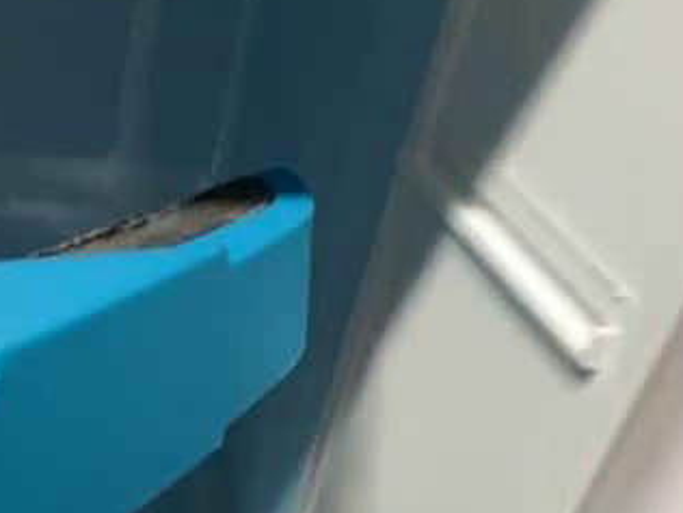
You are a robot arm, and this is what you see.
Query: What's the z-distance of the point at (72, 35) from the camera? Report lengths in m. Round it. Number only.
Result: 0.28
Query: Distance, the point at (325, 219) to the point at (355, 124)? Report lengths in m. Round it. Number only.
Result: 0.03
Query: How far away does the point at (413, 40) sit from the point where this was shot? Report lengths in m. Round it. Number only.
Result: 0.20
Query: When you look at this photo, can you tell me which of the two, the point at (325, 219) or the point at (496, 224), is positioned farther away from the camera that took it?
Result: point at (325, 219)
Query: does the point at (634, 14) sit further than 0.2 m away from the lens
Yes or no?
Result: no
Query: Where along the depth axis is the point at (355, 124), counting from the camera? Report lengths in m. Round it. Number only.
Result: 0.23
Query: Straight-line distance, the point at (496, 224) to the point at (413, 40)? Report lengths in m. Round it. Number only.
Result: 0.05
